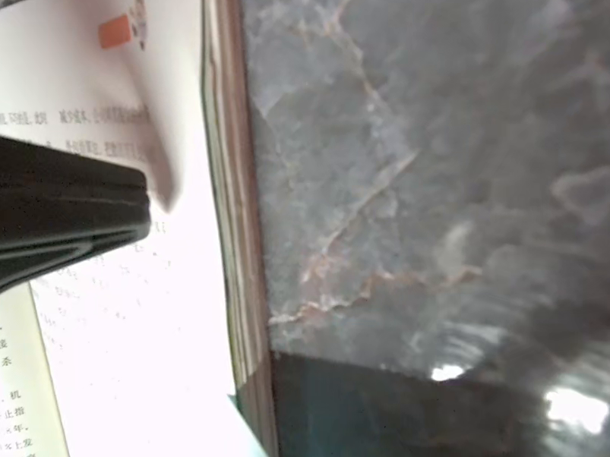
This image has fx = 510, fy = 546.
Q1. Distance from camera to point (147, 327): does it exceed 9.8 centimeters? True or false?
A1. True

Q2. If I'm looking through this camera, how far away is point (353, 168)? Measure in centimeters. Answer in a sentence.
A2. The estimated depth of point (353, 168) from the camera is 8.7 centimeters.

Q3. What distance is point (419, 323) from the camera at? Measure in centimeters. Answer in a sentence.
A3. In this image, the depth of point (419, 323) is roughly 8.2 centimeters.

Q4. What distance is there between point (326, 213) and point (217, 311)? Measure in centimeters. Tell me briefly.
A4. From point (326, 213) to point (217, 311) it is 4.3 centimeters.

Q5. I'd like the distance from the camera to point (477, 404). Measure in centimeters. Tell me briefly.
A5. The distance between the lens and point (477, 404) is 7.7 centimeters.

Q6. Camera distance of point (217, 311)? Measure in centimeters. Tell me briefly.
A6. Along the camera's viewing axis, point (217, 311) is 12.2 centimeters out.

